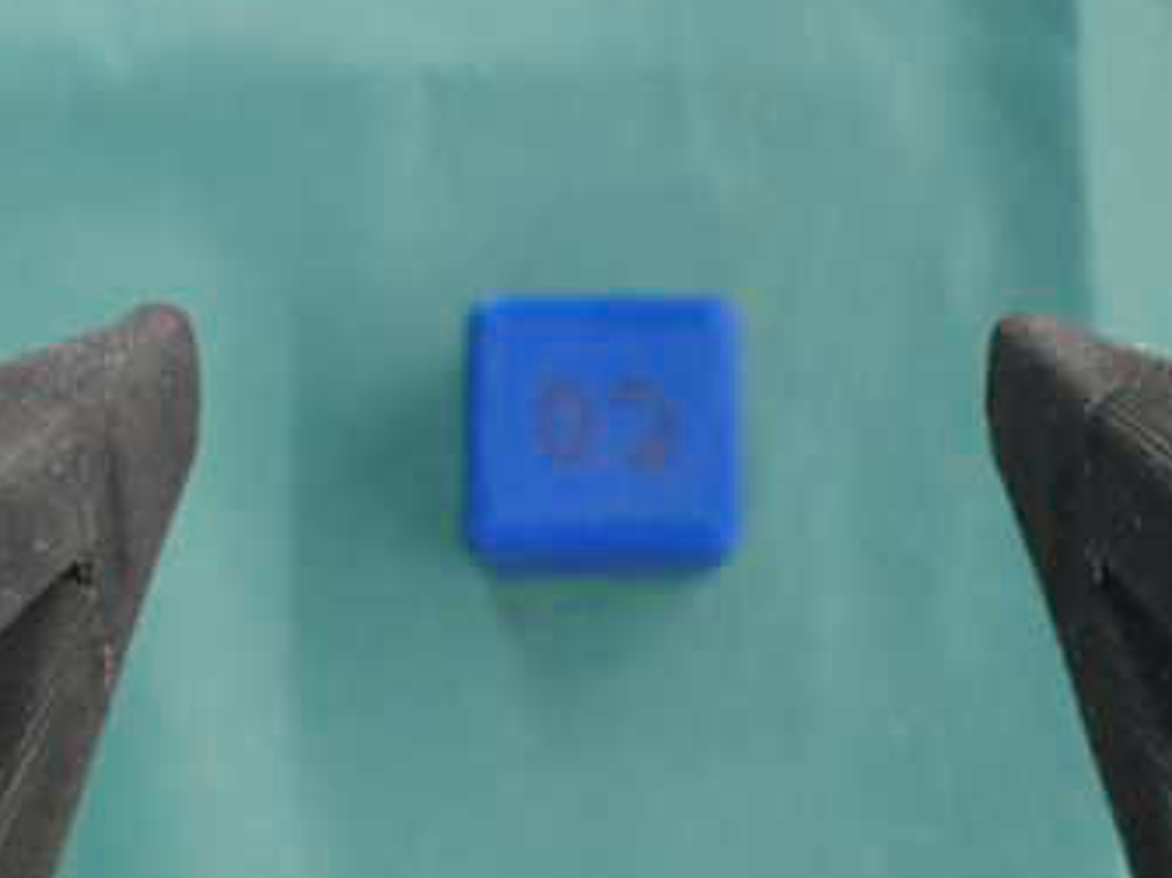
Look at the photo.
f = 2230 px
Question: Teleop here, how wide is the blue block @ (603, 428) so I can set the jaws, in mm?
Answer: 40 millimetres.

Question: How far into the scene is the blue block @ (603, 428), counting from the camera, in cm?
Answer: 32.1 centimetres.

